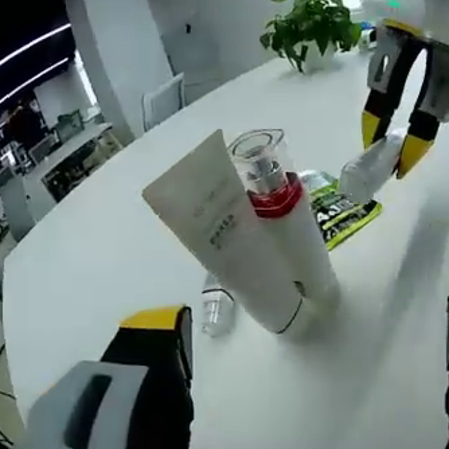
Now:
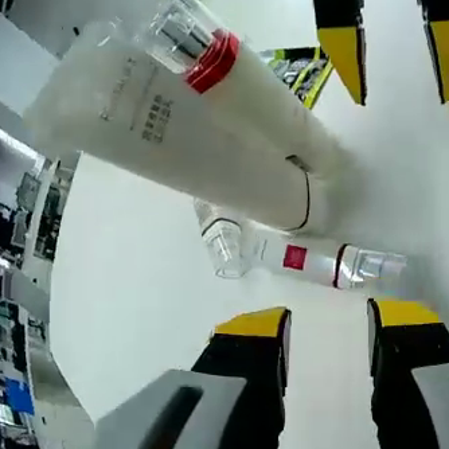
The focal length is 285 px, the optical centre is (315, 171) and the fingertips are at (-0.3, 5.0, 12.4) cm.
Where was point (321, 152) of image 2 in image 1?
[320, 287]
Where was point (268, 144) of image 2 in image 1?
[286, 268]
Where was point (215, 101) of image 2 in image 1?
[266, 228]
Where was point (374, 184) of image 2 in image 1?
[345, 331]
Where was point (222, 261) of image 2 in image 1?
[208, 320]
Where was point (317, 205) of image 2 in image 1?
[299, 322]
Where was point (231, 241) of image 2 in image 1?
[221, 309]
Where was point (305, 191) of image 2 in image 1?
[295, 309]
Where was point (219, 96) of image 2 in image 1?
[271, 226]
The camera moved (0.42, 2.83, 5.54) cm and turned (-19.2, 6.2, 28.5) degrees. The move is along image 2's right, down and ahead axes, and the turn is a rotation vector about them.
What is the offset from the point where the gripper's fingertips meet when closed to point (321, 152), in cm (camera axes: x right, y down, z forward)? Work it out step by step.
Match in image 1: (320, 287)
Lens distortion: too large to triangulate
Depth by eye ~ 20.6 cm
Right of the camera = (x - centre x) * depth / focal length = (321 - 315) * 20.6 / 285 = 0.4 cm
Down from the camera = (y - centre y) * depth / focal length = (152 - 171) * 20.6 / 285 = -1.4 cm
Offset = (right, down, depth) - fingertips = (0.4, -1.4, 20.6) - (-0.3, 5.0, 12.4) = (0.7, -6.4, 8.2) cm
Between the fingers? no
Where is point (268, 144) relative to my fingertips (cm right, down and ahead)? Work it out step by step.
Match in image 1: (286, 268)
Lens distortion: too large to triangulate
Depth by eye ~ 16.5 cm
Right of the camera = (x - centre x) * depth / focal length = (268 - 315) * 16.5 / 285 = -2.7 cm
Down from the camera = (y - centre y) * depth / focal length = (144 - 171) * 16.5 / 285 = -1.6 cm
Offset = (right, down, depth) - fingertips = (-2.7, -1.6, 16.5) - (-0.3, 5.0, 12.4) = (-2.4, -6.6, 4.1) cm
Between the fingers? no
